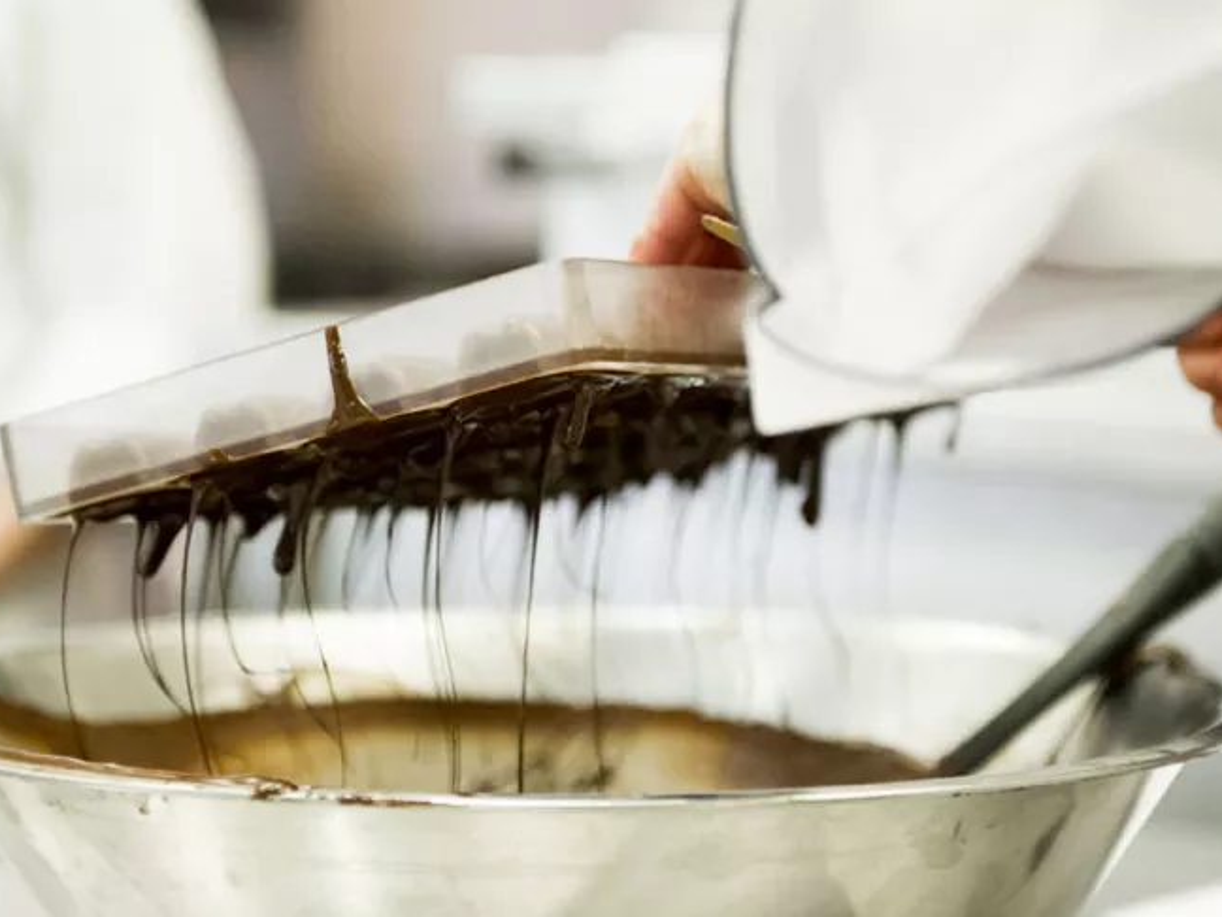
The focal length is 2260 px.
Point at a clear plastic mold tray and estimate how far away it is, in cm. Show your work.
Location: (379, 374)
Opposite edges: (12, 465), (759, 283)
Apparent size = sqrt((759 - 12)^2 + (465 - 283)^2) = 769 px
True size ≈ 21.8 cm
Depth = focal length * true size / apparent size = 2260 * 21.8 / 769 = 64.1 cm
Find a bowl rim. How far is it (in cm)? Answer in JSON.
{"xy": [149, 780], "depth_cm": 59.2}
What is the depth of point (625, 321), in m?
0.63
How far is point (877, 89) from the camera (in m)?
0.55
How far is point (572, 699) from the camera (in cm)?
86.0
